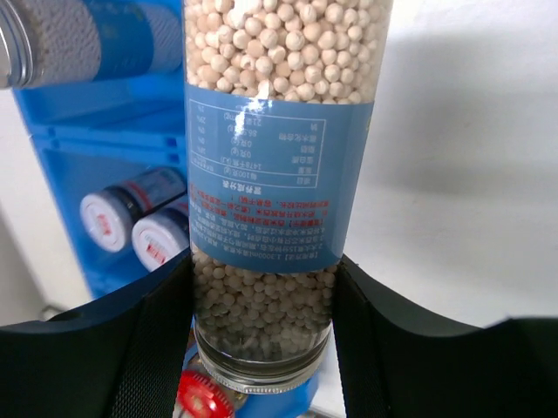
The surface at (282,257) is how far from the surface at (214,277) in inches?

1.0

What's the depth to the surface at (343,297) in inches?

4.2

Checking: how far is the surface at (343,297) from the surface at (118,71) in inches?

10.1

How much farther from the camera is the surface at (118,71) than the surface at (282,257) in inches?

6.3

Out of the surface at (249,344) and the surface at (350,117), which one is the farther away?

surface at (249,344)

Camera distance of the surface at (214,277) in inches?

4.5

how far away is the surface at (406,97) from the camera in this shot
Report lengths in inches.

9.7

